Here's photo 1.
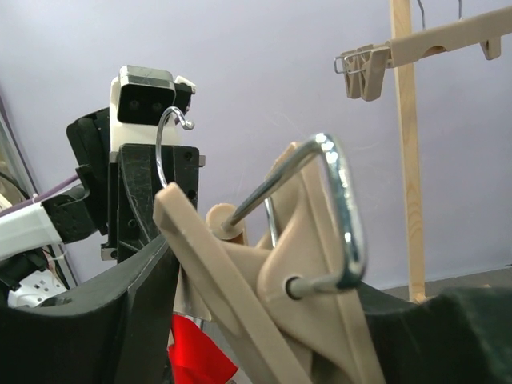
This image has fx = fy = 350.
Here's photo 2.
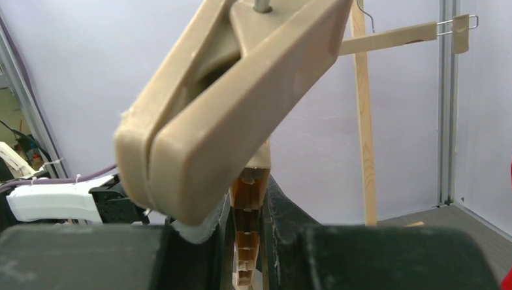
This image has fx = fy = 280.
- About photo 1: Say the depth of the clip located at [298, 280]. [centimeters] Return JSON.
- {"estimate_cm": 7.3}
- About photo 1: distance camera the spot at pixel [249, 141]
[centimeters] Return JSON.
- {"estimate_cm": 70.9}
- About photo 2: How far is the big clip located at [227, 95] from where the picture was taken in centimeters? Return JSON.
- {"estimate_cm": 5.8}
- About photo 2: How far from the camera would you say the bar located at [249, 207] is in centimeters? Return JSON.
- {"estimate_cm": 10.5}
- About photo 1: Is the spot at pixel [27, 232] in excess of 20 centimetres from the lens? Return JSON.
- {"estimate": true}
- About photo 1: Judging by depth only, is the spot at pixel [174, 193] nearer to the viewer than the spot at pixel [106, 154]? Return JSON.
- {"estimate": true}
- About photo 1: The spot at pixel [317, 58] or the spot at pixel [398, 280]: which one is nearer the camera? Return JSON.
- {"estimate": "spot at pixel [317, 58]"}
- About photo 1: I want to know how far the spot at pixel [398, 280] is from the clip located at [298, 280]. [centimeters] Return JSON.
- {"estimate_cm": 83.2}
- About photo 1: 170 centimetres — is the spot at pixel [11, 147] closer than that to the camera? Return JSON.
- {"estimate": true}
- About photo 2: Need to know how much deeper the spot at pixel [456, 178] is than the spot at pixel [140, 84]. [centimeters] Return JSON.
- {"estimate_cm": 11.6}
